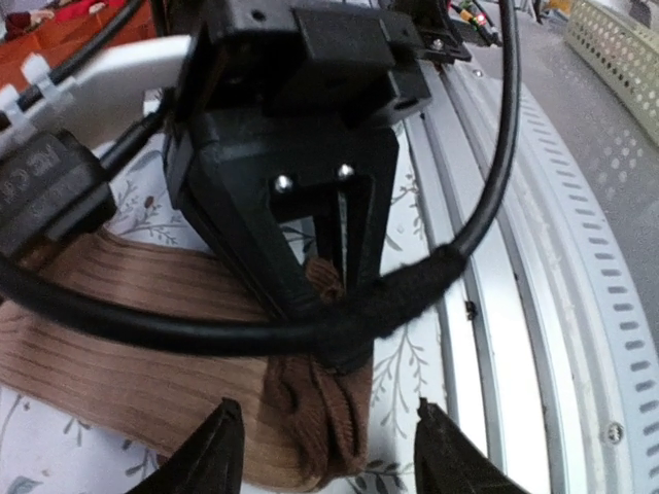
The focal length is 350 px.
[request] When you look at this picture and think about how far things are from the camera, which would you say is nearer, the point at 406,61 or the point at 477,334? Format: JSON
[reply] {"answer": "point at 406,61"}
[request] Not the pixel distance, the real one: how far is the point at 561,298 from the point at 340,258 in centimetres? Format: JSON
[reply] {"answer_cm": 11.3}
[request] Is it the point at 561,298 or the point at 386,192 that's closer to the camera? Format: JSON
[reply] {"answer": "point at 386,192"}
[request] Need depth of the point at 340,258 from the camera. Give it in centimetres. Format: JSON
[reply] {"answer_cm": 12.2}
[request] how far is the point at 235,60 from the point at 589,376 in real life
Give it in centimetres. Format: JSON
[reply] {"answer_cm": 17.8}
